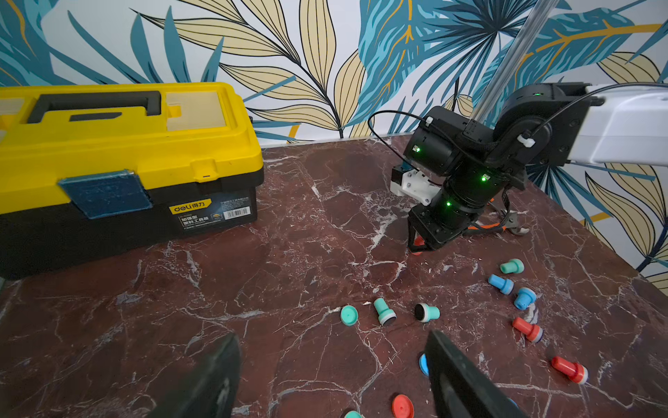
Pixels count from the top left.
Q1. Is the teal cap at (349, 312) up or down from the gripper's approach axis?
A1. down

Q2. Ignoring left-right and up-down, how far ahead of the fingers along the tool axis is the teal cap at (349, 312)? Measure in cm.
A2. around 19.3 cm

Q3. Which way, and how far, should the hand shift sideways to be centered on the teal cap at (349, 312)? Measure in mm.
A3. right: 24 mm

